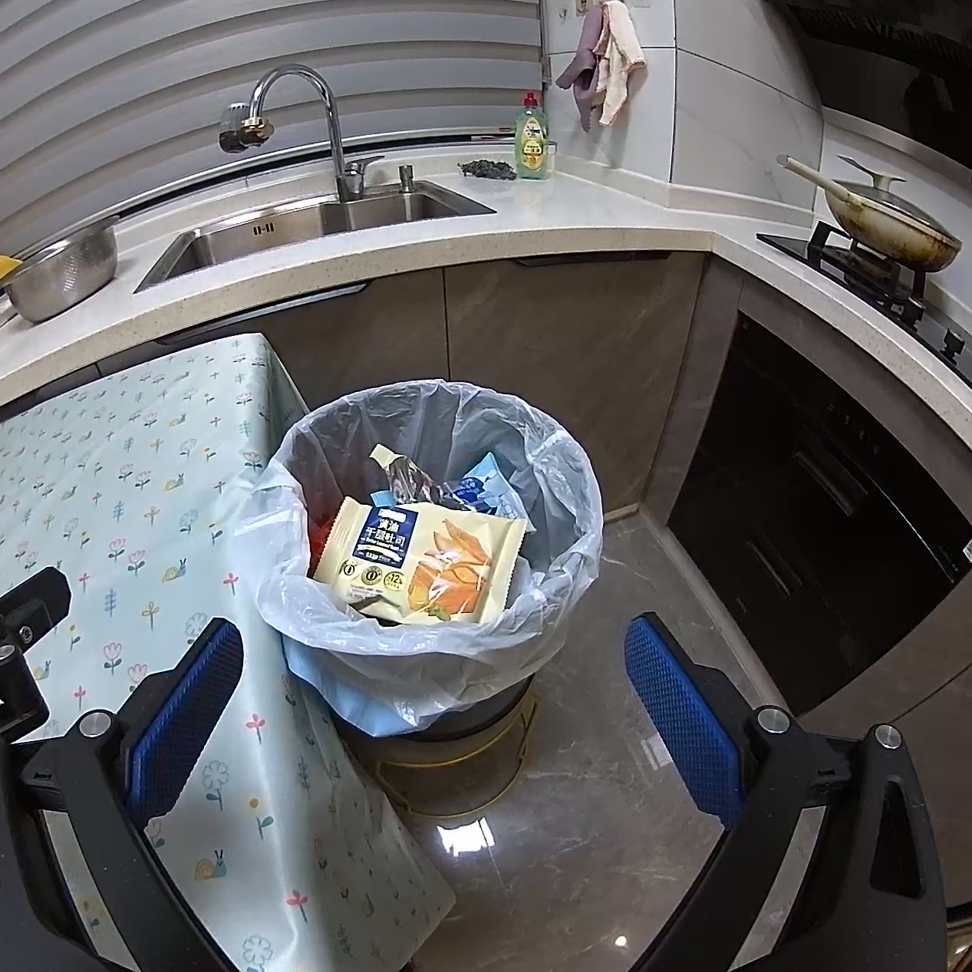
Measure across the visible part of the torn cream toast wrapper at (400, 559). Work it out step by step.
Physical size ≈ 13.9 cm
Edge pixels: (325, 546), (510, 580)
Apparent size = sqrt((510 - 325)^2 + (580 - 546)^2) = 188 px
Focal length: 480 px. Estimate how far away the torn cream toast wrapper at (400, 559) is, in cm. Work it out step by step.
Distance = focal length * physical size / apparent size = 480 * 13.9 / 188 = 35.5 cm
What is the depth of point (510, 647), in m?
0.259
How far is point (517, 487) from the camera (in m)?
0.436
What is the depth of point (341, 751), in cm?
29.6
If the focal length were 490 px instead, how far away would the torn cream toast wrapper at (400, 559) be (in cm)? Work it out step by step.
Distance = focal length * physical size / apparent size = 490 * 13.9 / 188 = 36.2 cm
